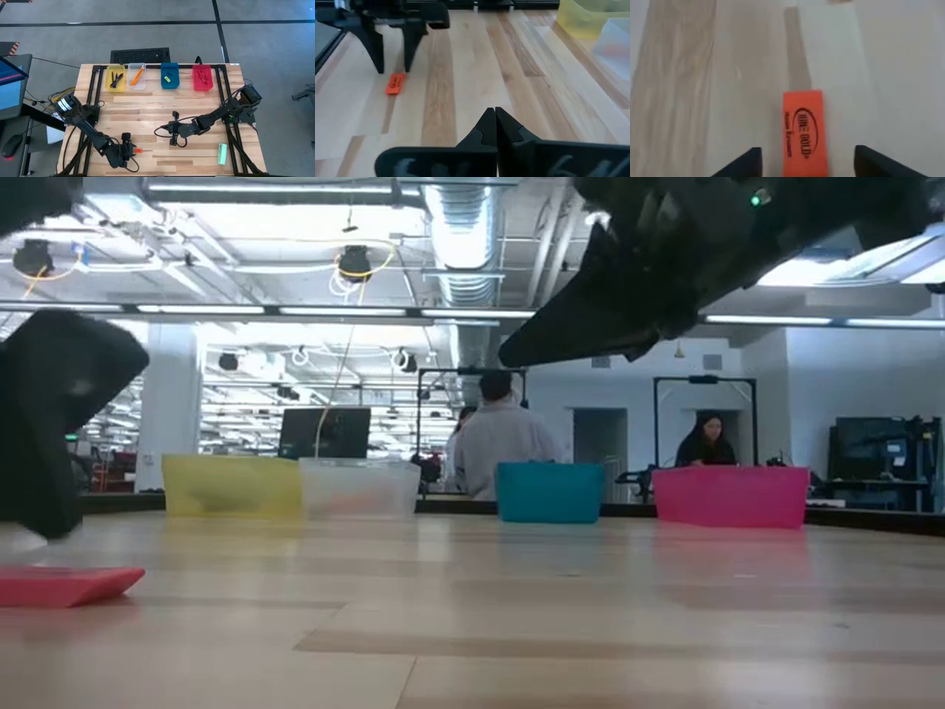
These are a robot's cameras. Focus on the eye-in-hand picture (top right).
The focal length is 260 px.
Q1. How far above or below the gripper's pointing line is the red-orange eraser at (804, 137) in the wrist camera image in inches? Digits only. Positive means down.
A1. -0.1

